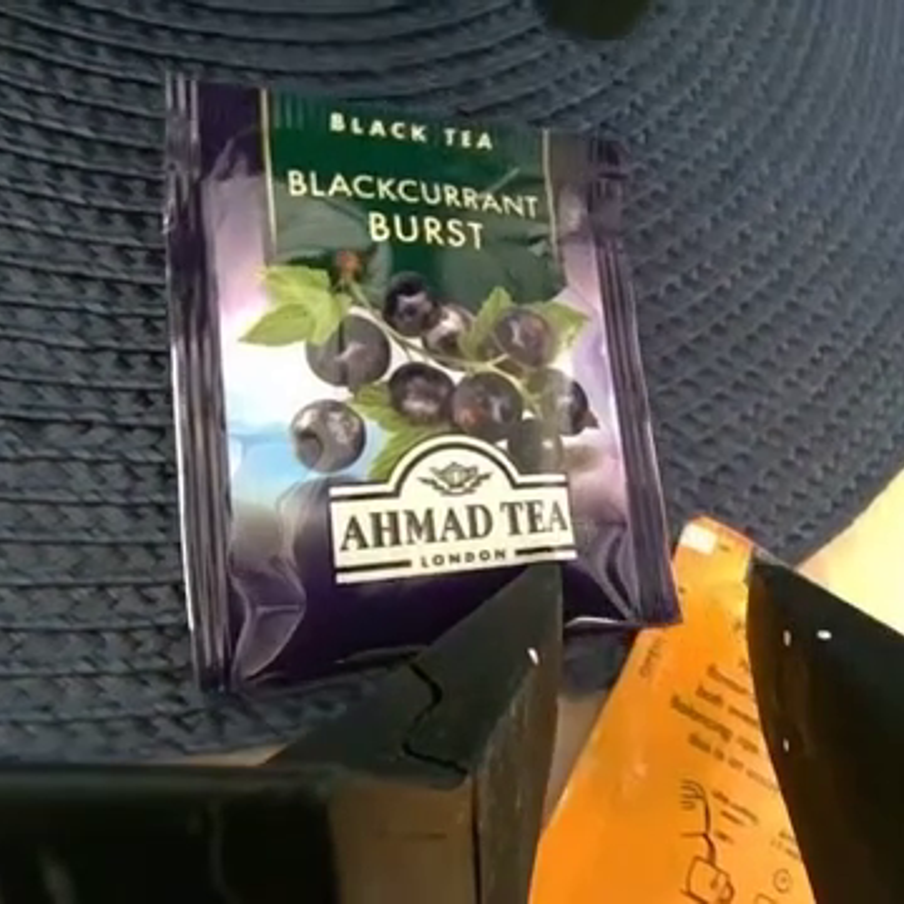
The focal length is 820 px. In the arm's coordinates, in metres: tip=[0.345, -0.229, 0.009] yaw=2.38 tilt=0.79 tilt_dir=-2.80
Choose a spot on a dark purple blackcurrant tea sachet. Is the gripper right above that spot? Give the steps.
Dark purple blackcurrant tea sachet: pixel (403, 405)
Where the gripper would land: (621, 606)
Gap right in the picture ~ -0.031 m
Gap up in the picture ~ 0.025 m
Picture right, in the arm's axes = (cos(yaw), sin(yaw)) = (cos(2.38), sin(2.38)) = (-0.724, 0.690)
Picture up, in the arm's axes = (-sin(yaw), cos(yaw)) = (-0.690, -0.724)
Move = gap right * picture right + gap up * picture up = -0.031 * (-0.724, 0.690) + 0.025 * (-0.690, -0.724) = (0.005, -0.039) m
Goal = tip + move = (0.345, -0.229) + (0.005, -0.039) = (0.350, -0.268) m
Distance to move = sqrt(0.005**2 + (-0.039)**2) = 0.039 m
Lined up (within 0.02 m)? 0.039 >= 0.02, so no
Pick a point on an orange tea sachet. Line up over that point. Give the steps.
Orange tea sachet: pixel (671, 739)
Where the gripper would land: (621, 606)
Gap right in the picture ~ 0.011 m
Gap up in the picture ~ -0.017 m
Picture right, in the arm's axes = (cos(yaw), sin(yaw)) = (cos(2.38), sin(2.38)) = (-0.724, 0.690)
Picture up, in the arm's axes = (-sin(yaw), cos(yaw)) = (-0.690, -0.724)
Move = gap right * picture right + gap up * picture up = 0.011 * (-0.724, 0.690) + (-0.017) * (-0.690, -0.724) = (0.004, 0.020) m
Goal = tip + move = (0.345, -0.229) + (0.004, 0.020) = (0.349, -0.209) m
Distance to move = sqrt(0.004**2 + 0.020**2) = 0.02040 m
Already lined up (within 0.02 m)? 0.02040 >= 0.02, so no
